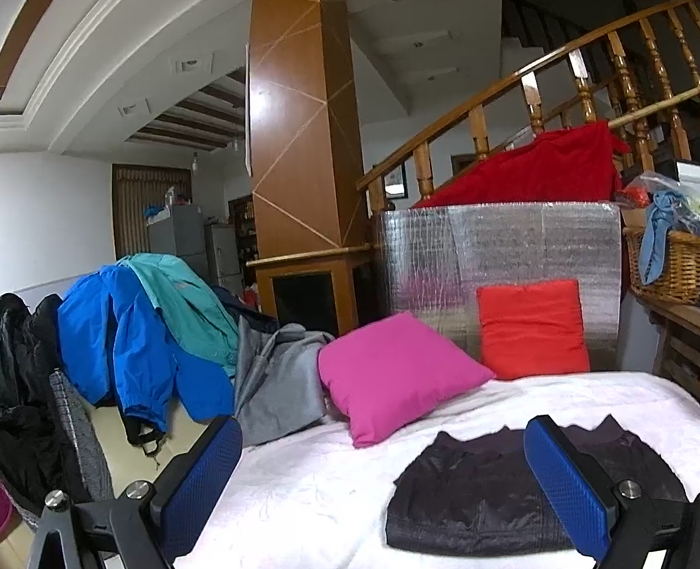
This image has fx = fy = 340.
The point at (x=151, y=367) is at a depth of 60.4 centimetres.
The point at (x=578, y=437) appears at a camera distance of 54.1 centimetres.
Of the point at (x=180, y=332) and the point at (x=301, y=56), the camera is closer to the point at (x=180, y=332).
